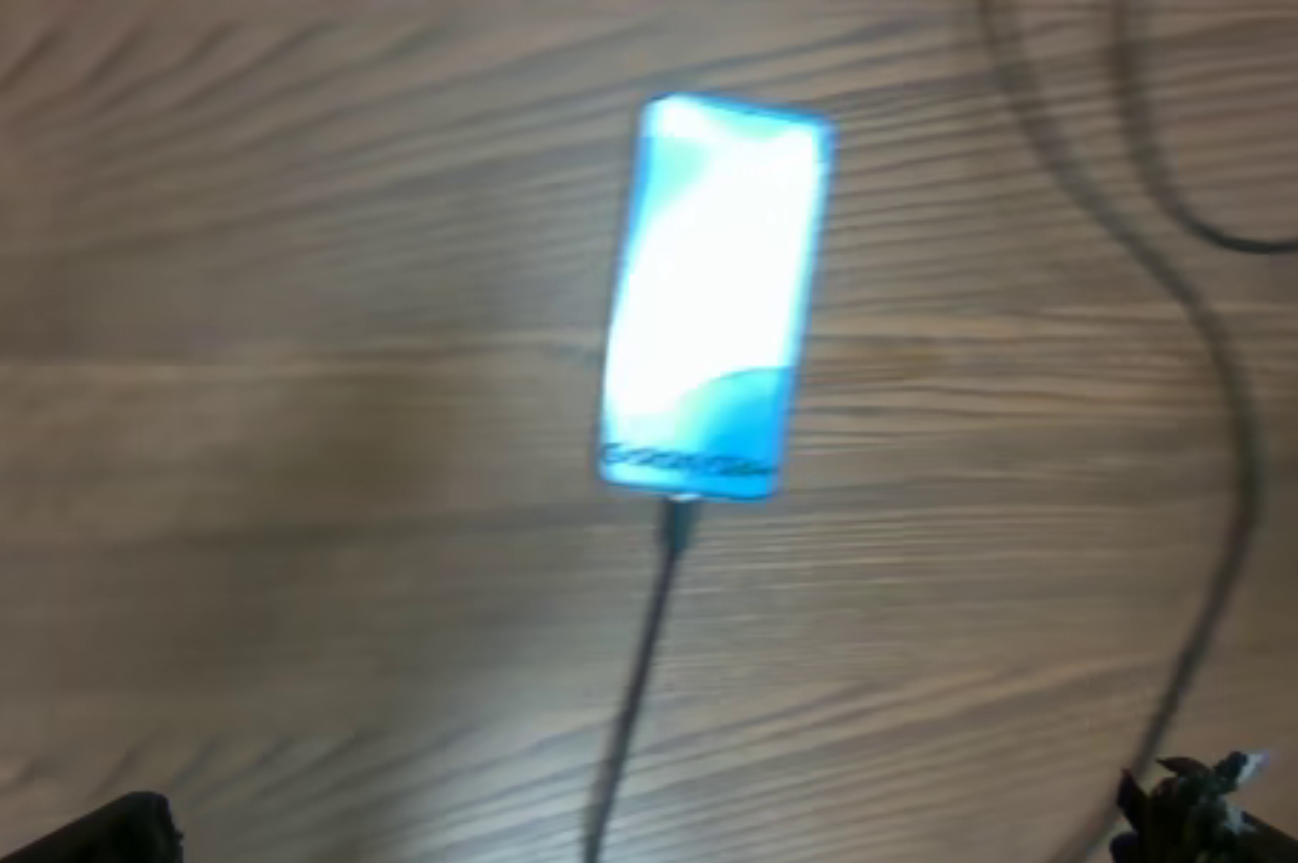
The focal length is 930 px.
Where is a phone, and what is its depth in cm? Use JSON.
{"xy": [733, 158], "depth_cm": 37.1}
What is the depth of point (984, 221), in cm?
39.8
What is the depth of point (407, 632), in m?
0.394
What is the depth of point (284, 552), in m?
0.382
